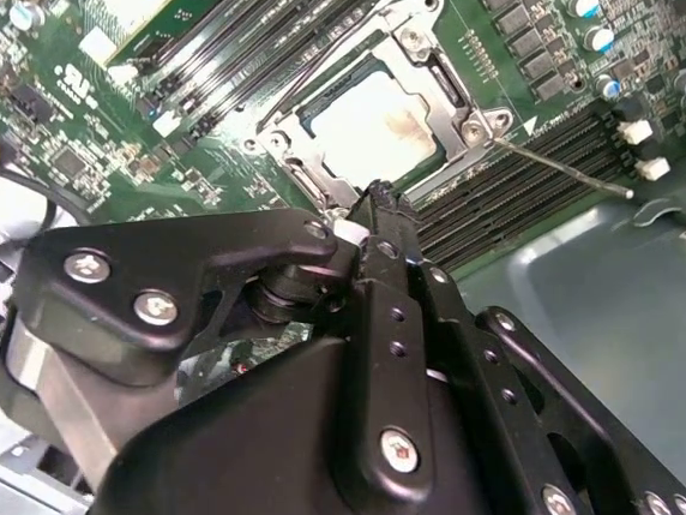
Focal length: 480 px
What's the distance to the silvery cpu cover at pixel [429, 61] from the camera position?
approximately 18.6 centimetres
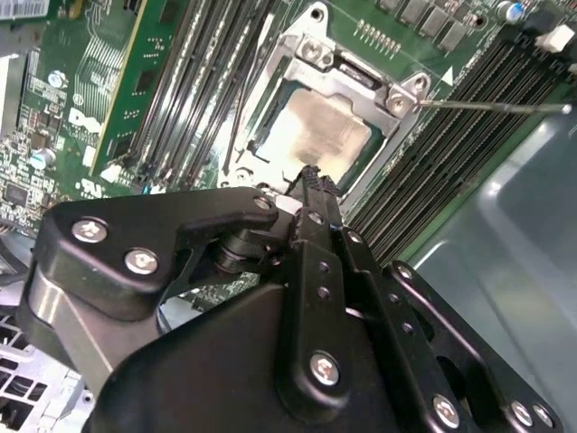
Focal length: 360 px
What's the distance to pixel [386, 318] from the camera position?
approximately 8.5 centimetres
